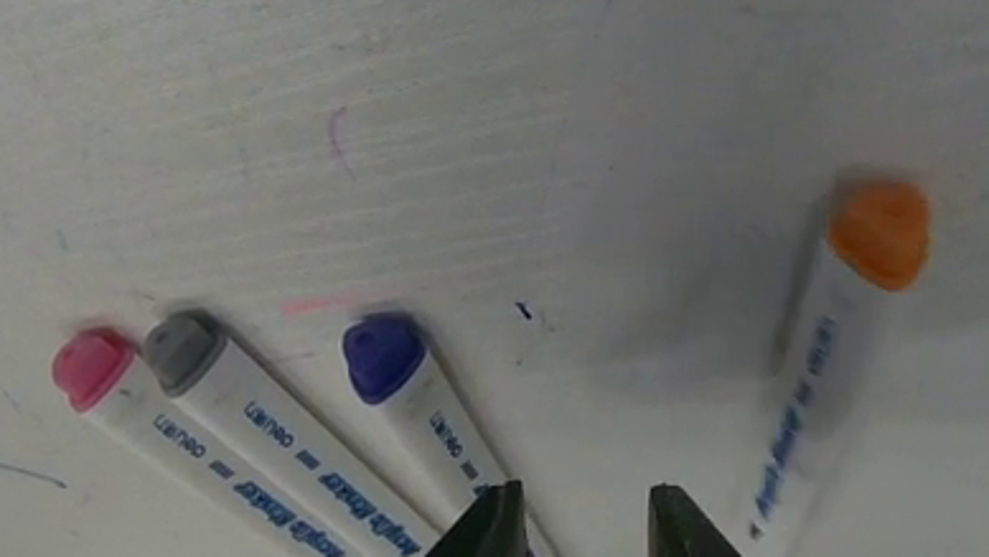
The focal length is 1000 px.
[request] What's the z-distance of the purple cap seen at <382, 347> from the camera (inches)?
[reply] 6.1 inches.
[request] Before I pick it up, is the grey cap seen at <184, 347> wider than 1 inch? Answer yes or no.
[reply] No.
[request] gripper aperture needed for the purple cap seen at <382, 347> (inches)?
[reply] 0.5 inches.
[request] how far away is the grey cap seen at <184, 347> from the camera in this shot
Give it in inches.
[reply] 6.3 inches.
